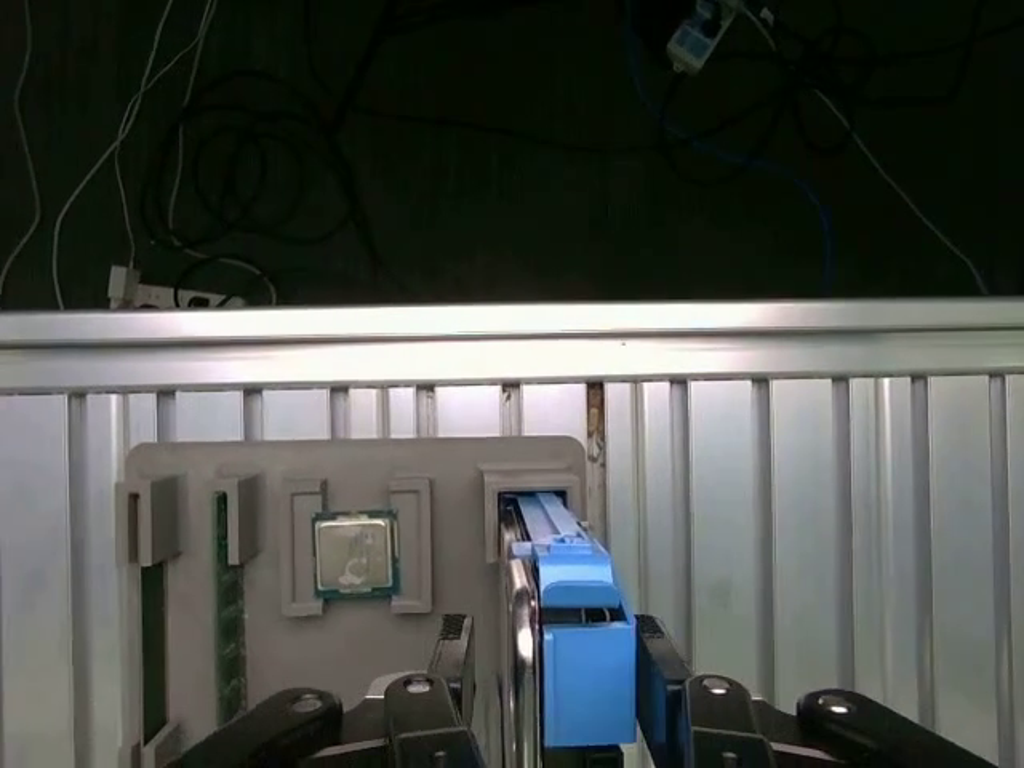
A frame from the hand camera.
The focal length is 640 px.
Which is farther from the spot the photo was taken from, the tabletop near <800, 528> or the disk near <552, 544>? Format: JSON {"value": "tabletop"}
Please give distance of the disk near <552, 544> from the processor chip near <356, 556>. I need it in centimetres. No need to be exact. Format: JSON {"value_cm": 14}
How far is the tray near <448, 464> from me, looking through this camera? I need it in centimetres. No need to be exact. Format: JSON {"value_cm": 29}
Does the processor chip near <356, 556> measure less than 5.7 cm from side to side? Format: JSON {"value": true}
